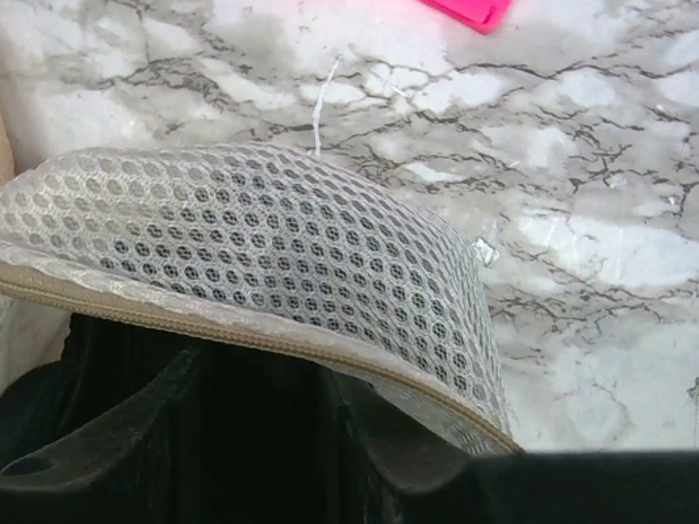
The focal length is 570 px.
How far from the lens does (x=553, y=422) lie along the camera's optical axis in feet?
0.76

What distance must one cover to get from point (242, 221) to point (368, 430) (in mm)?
58

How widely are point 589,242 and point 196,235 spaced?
0.17 m

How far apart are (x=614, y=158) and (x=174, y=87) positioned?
17.1 cm

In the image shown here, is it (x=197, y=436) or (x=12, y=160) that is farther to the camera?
(x=12, y=160)

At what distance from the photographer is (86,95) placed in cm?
21.7

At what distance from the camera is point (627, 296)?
0.23 m

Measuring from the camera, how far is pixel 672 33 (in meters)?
0.23

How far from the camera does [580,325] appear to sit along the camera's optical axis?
0.23 metres

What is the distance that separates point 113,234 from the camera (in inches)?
4.59

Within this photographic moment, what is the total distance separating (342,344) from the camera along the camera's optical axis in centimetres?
11.9

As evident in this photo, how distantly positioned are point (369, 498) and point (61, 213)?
89mm

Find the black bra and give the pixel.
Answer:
(29, 401)

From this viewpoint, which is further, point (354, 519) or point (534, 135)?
point (534, 135)

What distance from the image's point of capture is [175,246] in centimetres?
11.9

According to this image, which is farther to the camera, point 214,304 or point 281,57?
point 281,57

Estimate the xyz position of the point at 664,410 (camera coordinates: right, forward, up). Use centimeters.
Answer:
(12.3, 23.4, -5.9)

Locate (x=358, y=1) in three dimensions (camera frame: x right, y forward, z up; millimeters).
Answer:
(3, 220, 98)
